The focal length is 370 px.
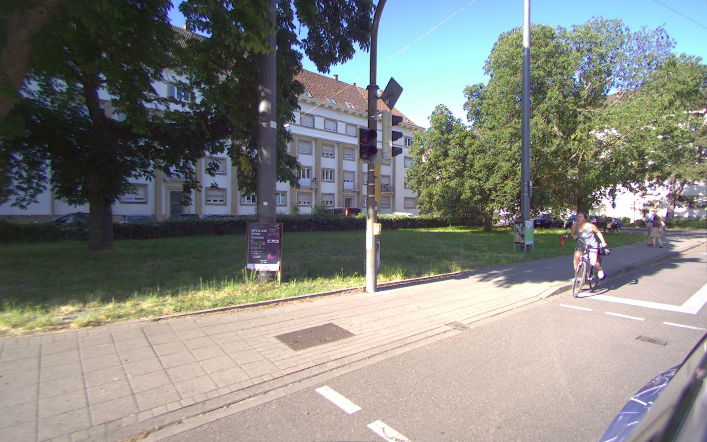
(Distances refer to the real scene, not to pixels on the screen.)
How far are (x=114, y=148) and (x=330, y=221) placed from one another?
15.6 m

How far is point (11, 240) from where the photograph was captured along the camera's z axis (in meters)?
15.2

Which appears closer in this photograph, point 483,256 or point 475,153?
point 483,256

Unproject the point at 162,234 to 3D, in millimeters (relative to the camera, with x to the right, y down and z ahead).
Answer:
(-9667, 890, 19008)

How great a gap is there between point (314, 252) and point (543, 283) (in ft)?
22.9

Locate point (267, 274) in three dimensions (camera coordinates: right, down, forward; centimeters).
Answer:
(-153, 104, 685)

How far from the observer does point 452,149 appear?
26.8m

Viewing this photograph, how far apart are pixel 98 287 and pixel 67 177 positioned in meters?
8.70

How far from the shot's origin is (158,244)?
1450 cm

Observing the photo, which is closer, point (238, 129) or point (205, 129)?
point (238, 129)

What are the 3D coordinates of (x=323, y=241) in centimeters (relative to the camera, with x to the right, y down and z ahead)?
(-113, 106, 1623)

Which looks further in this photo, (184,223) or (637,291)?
(184,223)

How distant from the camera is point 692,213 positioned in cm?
4924

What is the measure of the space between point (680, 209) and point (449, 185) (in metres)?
45.4

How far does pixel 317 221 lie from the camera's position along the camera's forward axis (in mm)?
25443

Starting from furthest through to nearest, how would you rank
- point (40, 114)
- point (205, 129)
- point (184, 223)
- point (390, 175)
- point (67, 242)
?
point (390, 175)
point (184, 223)
point (67, 242)
point (40, 114)
point (205, 129)

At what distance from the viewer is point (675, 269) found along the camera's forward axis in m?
10.4

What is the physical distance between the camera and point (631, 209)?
54879mm

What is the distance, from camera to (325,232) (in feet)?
78.4

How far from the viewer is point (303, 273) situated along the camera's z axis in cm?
769

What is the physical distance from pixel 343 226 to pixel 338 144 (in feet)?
77.0

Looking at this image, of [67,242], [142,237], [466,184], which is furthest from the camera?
[466,184]

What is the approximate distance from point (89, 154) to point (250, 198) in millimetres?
28566
